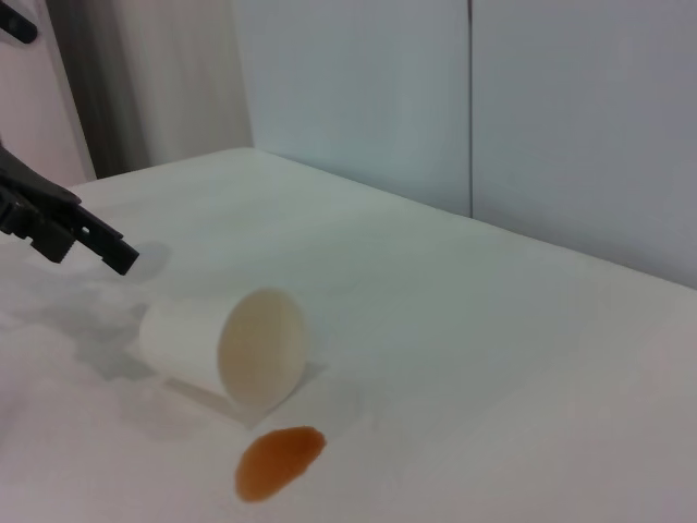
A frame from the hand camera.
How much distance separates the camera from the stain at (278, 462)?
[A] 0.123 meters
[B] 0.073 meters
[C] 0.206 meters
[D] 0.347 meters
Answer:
D
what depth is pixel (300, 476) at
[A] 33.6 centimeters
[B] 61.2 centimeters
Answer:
A
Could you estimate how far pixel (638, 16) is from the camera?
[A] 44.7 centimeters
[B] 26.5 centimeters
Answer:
A
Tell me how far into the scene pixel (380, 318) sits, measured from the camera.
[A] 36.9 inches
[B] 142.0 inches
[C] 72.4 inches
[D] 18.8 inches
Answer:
D
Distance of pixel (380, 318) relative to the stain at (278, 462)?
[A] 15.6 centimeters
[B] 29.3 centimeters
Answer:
A
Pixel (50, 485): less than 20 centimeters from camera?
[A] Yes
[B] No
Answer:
B
